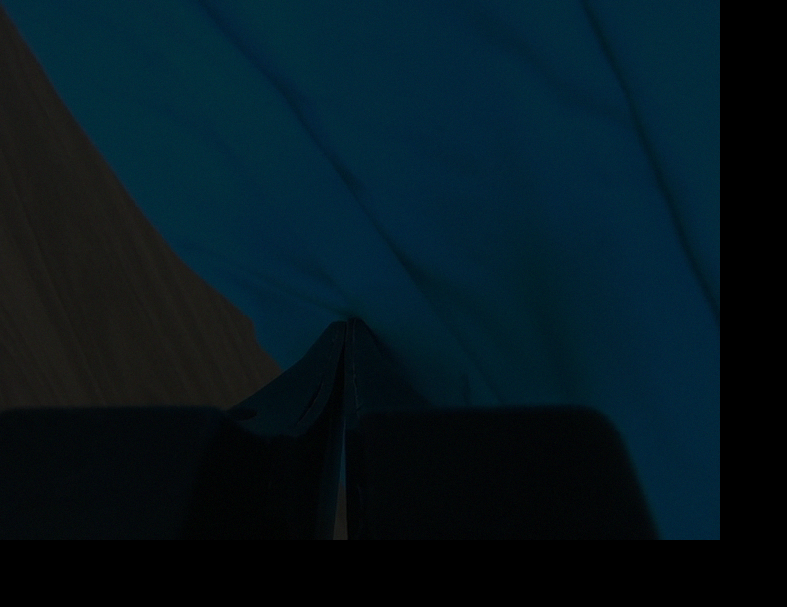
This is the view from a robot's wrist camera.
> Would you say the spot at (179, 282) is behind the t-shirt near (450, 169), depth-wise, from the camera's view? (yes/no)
yes
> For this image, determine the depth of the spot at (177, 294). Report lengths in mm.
167
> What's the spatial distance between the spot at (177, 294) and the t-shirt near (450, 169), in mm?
109
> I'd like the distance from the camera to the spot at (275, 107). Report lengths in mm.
140
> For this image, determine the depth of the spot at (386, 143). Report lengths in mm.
135
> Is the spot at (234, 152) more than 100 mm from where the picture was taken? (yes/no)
yes
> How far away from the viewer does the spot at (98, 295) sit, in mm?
176
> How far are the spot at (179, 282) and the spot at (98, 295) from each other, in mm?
38
